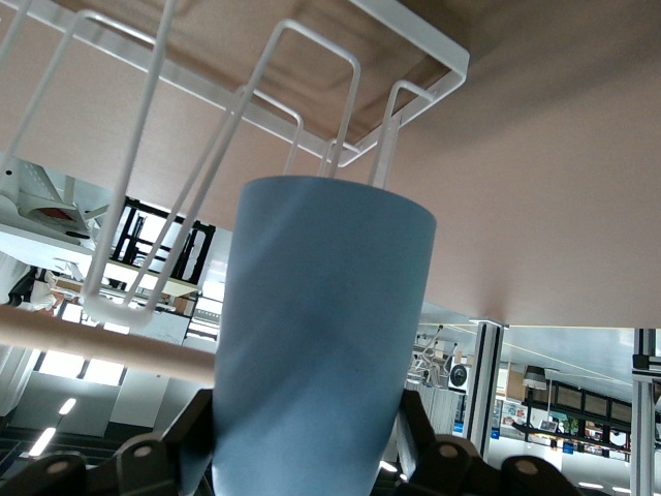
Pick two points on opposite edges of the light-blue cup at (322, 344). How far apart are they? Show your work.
Actual size ≈ 6.4 cm
Edges: (220, 328), (410, 358)
Size in pixels = sqrt((410 - 220)^2 + (358 - 328)^2) = 192 px
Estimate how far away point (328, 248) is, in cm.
11.6
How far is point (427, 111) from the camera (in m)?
0.24
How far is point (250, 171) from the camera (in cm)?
37.2
